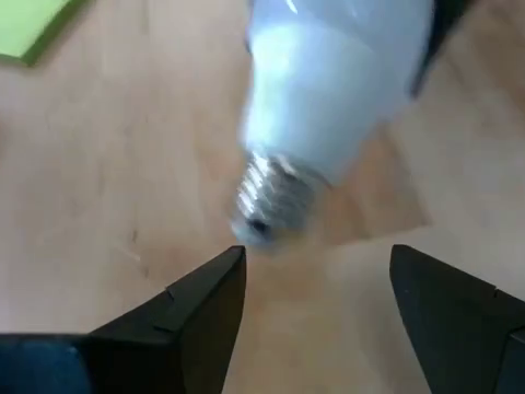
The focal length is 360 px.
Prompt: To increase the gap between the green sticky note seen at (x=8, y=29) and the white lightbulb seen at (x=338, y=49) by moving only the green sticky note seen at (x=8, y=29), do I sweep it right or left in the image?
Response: left

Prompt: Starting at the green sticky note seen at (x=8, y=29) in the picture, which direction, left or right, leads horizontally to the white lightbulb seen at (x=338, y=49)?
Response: right

